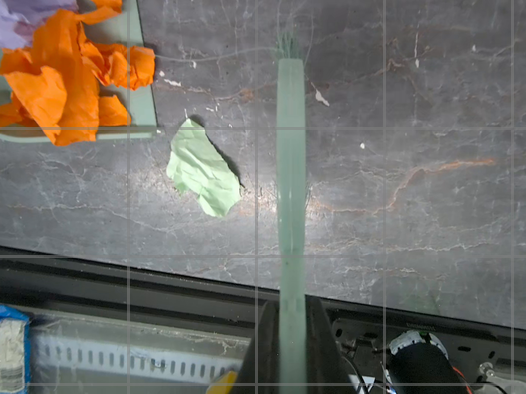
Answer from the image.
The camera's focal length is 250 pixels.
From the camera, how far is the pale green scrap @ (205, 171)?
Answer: 23 cm
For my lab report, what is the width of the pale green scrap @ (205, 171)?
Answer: 6 cm
